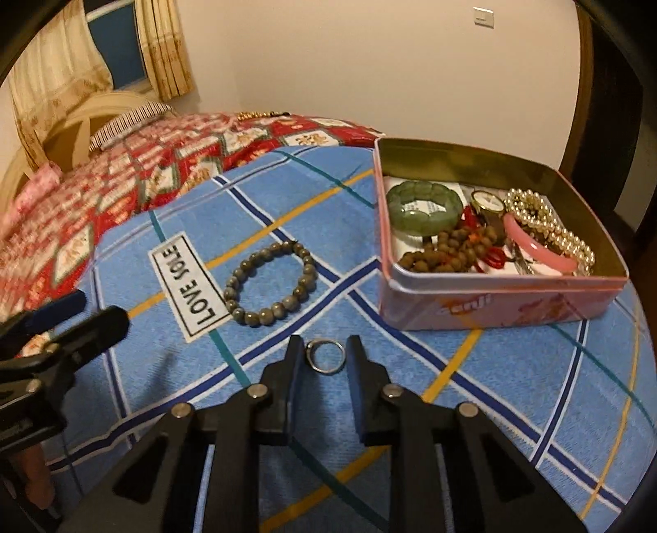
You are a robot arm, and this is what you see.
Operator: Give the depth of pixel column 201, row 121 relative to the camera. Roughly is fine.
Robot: The distance between the lens and pixel column 201, row 121 is 26 inches.
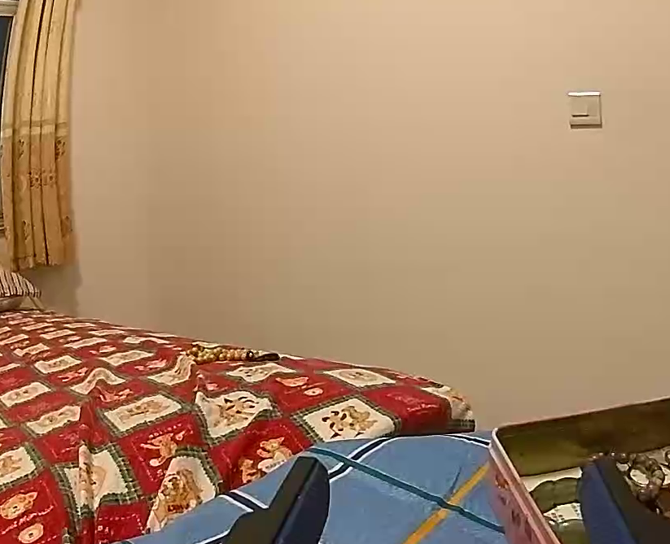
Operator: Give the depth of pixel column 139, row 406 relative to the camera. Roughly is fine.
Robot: The distance between the lens and pixel column 139, row 406 is 19 inches.
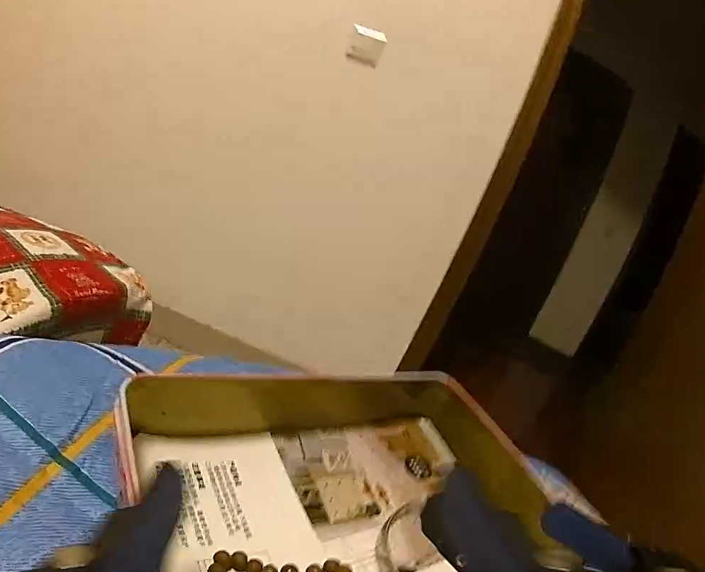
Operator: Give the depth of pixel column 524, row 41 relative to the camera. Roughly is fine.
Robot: The distance between the lens and pixel column 524, row 41 is 40 inches.
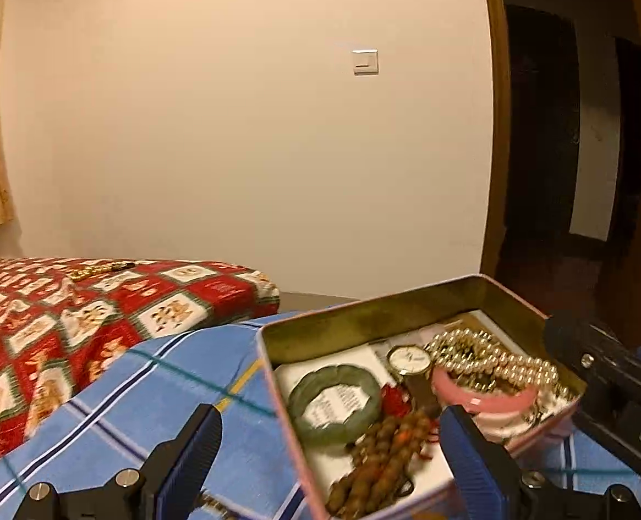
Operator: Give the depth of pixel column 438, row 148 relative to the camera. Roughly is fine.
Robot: The distance between the lens and pixel column 438, row 148 is 43 inches.
